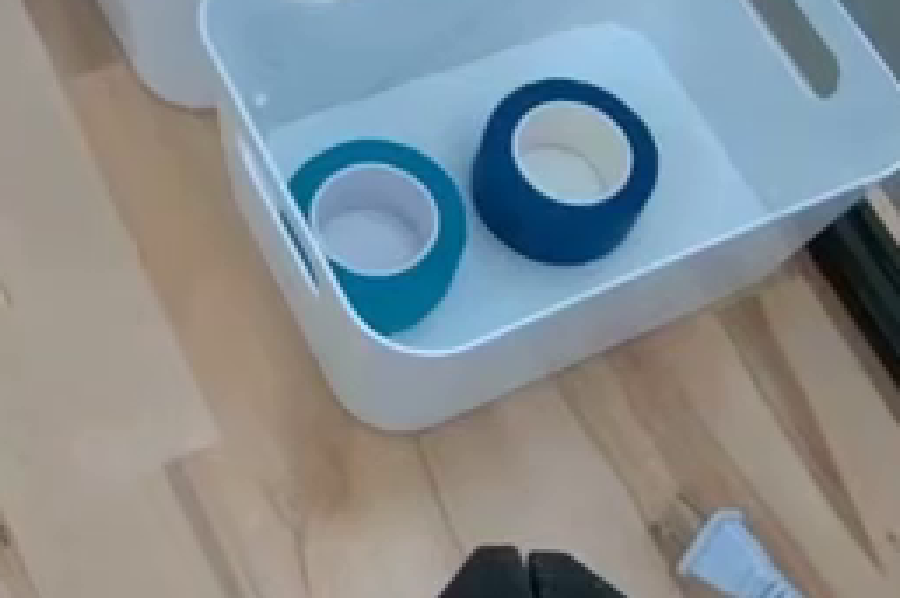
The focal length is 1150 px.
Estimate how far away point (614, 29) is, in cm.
44.2
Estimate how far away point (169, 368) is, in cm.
37.2
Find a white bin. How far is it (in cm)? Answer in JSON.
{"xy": [607, 5], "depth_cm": 43.3}
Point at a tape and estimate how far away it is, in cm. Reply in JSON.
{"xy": [569, 148], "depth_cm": 39.6}
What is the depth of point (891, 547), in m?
0.385
